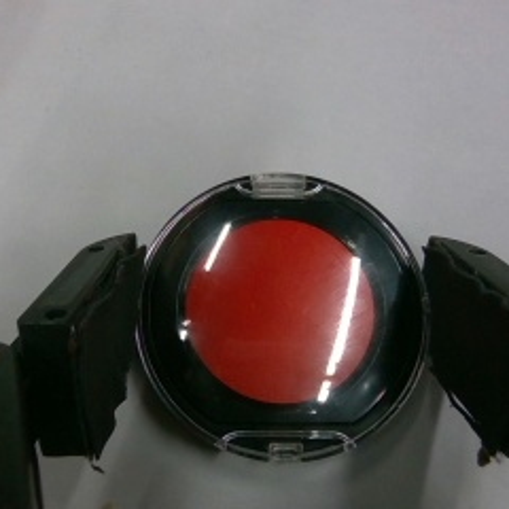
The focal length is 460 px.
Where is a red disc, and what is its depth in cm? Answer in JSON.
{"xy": [278, 302], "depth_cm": 8.6}
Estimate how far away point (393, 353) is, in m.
0.083
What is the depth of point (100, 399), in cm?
7.1
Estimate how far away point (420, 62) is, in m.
0.129
